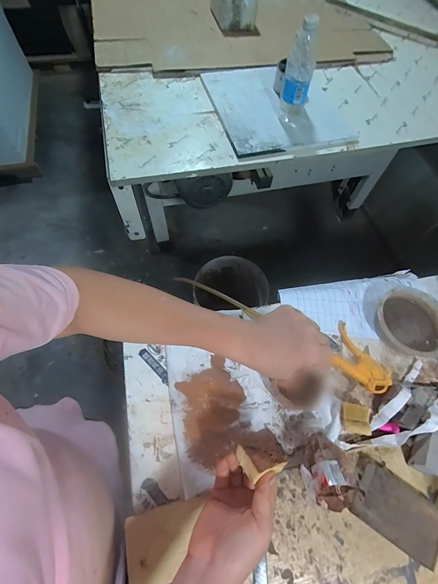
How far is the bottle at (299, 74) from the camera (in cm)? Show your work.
Edges: (309, 14), (290, 121)
Physical span ~ 26.0 cm
Span in the image = sqrt((309 - 290)**2 + (121 - 14)**2) = 109 px
Focal length ~ 280 px
Depth = focal length * physical span / span in the image = 280 * 26.0 / 109 = 66.8 cm
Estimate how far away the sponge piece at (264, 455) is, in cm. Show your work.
Edges: (245, 430), (268, 473)
Physical span ~ 5.9 cm
Span in the image = sqrt((268 - 245)**2 + (473 - 430)**2) = 49 px
Depth = focal length * physical span / span in the image = 280 * 5.9 / 49 = 33.7 cm
